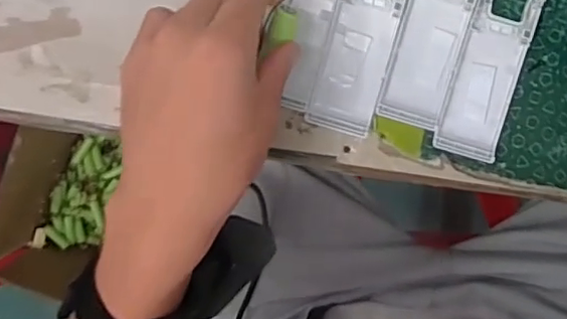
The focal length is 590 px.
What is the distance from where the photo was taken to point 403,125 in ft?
1.173

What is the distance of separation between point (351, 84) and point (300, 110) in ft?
0.113

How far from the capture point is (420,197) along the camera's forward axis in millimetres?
1097

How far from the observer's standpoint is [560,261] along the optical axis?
0.534 meters

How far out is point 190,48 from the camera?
27.2cm

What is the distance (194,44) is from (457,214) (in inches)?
35.24

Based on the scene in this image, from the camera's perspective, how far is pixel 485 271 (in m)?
0.551

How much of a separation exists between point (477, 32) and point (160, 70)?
182 millimetres

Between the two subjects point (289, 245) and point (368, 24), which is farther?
point (289, 245)

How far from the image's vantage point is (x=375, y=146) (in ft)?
1.196

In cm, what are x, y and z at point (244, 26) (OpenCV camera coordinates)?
(-1.6, -6.1, 27.9)

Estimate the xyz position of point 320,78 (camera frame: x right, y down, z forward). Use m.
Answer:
(0.024, -0.049, 0.359)

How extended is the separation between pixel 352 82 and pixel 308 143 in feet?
0.156

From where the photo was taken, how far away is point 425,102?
1.142 ft

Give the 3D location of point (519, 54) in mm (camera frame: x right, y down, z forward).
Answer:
(142, -63, 335)

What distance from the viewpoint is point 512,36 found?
33.4cm

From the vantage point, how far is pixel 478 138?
13.58 inches

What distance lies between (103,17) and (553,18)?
270mm

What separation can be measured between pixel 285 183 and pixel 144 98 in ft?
1.034
